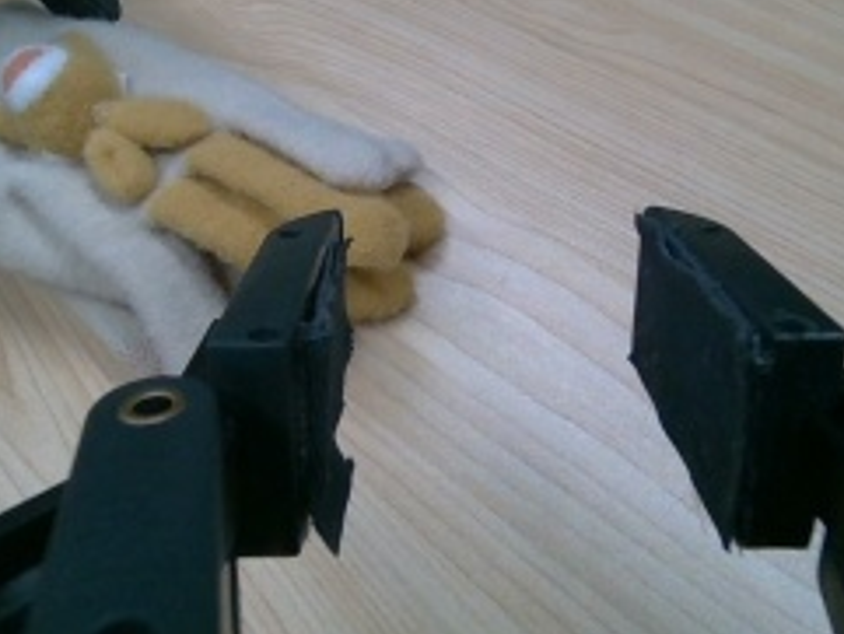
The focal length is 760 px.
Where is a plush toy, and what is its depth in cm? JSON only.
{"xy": [145, 159], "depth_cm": 21.1}
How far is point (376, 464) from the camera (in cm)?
18.8
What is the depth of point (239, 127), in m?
0.217
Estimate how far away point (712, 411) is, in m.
0.081
